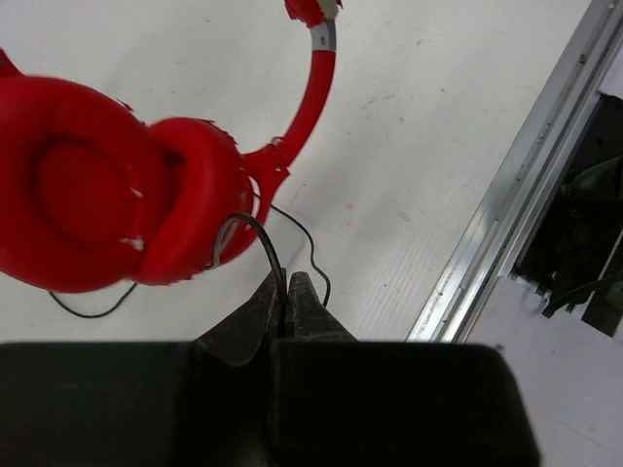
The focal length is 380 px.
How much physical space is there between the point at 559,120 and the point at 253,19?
327mm

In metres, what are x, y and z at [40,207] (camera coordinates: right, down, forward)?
(-0.105, -0.012, 0.151)

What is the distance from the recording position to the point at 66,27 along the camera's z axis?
0.380m

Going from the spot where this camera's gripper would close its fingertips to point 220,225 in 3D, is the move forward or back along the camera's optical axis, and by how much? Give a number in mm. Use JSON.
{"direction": "forward", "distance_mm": 30}

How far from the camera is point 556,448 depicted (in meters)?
0.341

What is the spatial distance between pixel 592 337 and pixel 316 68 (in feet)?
1.163

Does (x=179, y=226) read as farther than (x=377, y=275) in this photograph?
No

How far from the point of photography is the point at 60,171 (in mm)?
153

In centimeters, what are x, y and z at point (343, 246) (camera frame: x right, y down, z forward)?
(3.7, 0.9, 36.1)

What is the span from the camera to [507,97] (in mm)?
375

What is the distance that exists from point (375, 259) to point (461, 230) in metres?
0.088

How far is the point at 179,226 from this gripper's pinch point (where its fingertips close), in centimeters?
6.2

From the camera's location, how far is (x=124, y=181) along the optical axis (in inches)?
6.62

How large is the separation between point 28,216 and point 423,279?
1.012ft

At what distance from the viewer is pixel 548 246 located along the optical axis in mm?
356

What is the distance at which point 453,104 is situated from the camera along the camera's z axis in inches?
14.74

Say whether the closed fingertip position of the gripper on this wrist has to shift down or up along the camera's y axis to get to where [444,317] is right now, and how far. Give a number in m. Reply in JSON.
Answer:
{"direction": "down", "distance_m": 0.058}

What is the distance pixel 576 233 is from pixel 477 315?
0.122 metres

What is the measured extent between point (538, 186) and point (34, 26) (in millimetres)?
528

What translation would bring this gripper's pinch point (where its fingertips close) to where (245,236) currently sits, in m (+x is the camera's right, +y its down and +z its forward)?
(-0.027, -0.017, 0.061)

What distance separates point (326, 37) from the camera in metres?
0.192

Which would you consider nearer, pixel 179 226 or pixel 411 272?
pixel 179 226

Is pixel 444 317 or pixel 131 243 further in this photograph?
pixel 444 317

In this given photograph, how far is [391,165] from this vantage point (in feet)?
1.208

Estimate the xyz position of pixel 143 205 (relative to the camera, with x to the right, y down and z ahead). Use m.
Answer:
(-0.073, -0.014, 0.173)
